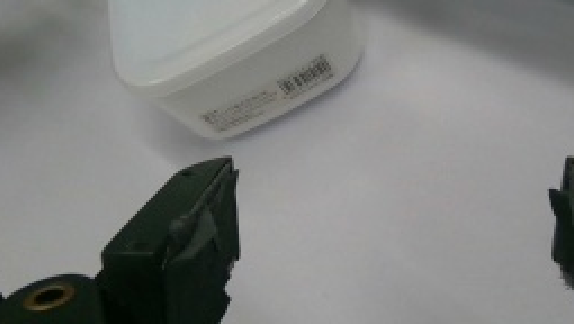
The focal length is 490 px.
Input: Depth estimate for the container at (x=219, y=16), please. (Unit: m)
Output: 0.221 m
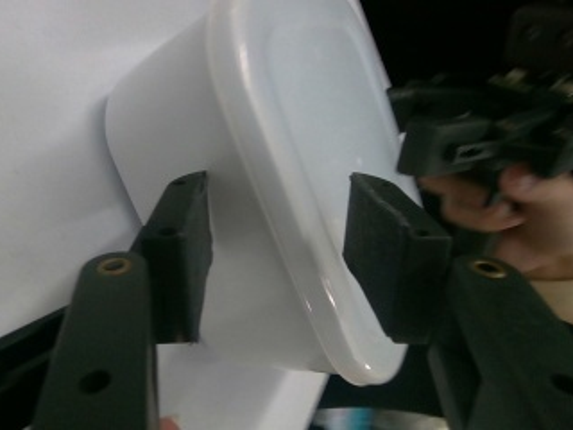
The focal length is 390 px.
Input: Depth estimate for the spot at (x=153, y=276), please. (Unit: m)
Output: 0.074 m
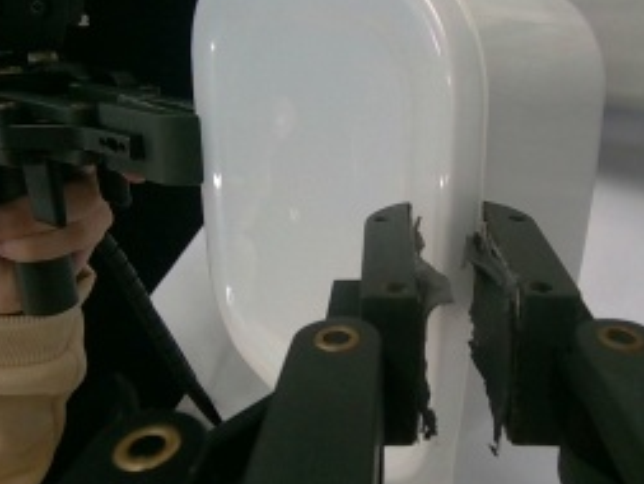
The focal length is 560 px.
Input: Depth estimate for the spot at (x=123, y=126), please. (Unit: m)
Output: 0.197 m
